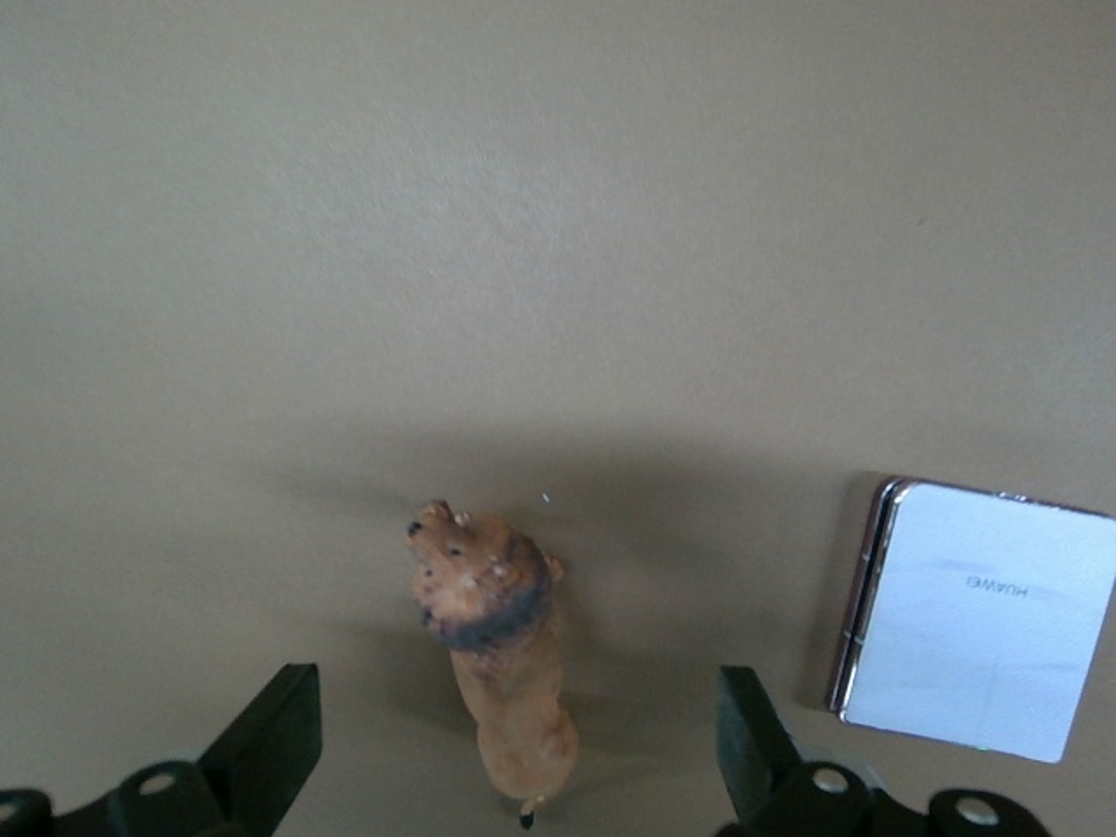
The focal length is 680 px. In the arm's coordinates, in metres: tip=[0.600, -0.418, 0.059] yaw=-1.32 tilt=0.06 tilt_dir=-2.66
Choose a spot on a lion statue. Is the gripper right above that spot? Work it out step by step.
Lion statue: at (497, 654)
Going straight down, the gripper lands at: (523, 660)
Offset right in the image ≈ -0.006 m
Offset up in the image ≈ 0.004 m
Image right, in the arm's axes = (cos(yaw), sin(yaw)) = (cos(-1.32), sin(-1.32)) = (0.248, -0.969)
Image up, in the arm's axes = (-sin(yaw), cos(yaw)) = (0.969, 0.248)
Move = offset right · image right + offset up · image up = -0.006 · (0.248, -0.969) + 0.004 · (0.969, 0.248) = (0.002, 0.007) m
New position = tip + move = (0.600, -0.418) + (0.002, 0.007) = (0.602, -0.411) m
Distance to move = √(0.002² + 0.007²) = 0.007 m
Lined up (within 0.02 m)? 0.007 < 0.02, so yes
